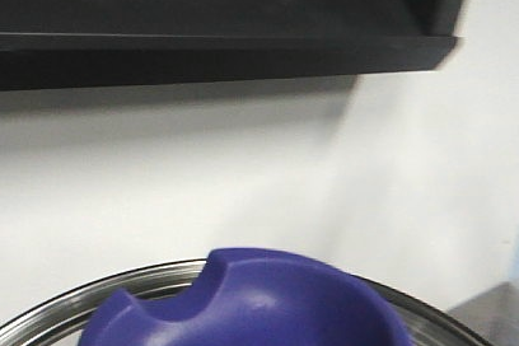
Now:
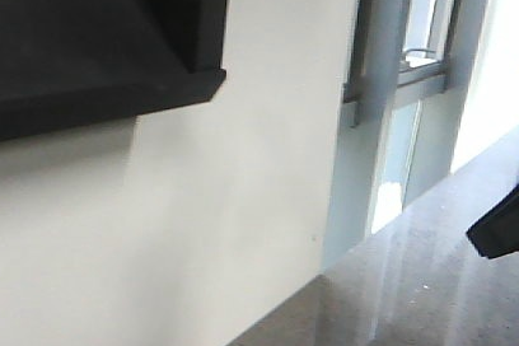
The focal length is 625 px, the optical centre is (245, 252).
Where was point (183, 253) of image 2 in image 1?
[375, 228]
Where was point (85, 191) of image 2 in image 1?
[300, 148]
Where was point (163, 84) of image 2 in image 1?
[398, 43]
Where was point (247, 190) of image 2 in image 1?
[446, 176]
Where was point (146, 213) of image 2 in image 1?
[349, 180]
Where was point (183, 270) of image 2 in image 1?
[372, 245]
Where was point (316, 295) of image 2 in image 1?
[498, 300]
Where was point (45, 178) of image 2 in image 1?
[268, 130]
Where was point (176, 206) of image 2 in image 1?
[376, 179]
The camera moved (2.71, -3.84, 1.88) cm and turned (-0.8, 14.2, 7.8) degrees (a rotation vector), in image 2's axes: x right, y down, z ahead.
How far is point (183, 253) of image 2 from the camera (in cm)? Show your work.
In image 1: (375, 228)
Lens distortion: small
Corrected for the turn = (375, 228) rotated by (0.8, -14.2, -7.8) degrees = (214, 213)
Shift in y = 213 − 253 = -40 px
Pixels from centre = 213 − 252 = -39 px
Depth = (focal length × move down − pixels from centre × move ahead) ÷ shift = (625 × (-3.84) − (-39) × 1.88) ÷ (-40) = (-2400 − (-73.32)) ÷ (-40) = -2326.68 ÷ (-40) = 58.2 cm
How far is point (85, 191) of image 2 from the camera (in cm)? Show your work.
In image 1: (300, 148)
Lens distortion: small
Corrected for the turn = (300, 148) rotated by (0.8, -14.2, -7.8) degrees = (129, 142)
Shift in y = 142 − 191 = -49 px
Pixels from centre = 142 − 252 = -110 px
Depth = (focal length × move down − pixels from centre × move ahead) ÷ shift = (625 × (-3.84) − (-110) × 1.88) ÷ (-49) = (-2400 − (-206.8)) ÷ (-49) = -2193.2 ÷ (-49) = 44.8 cm
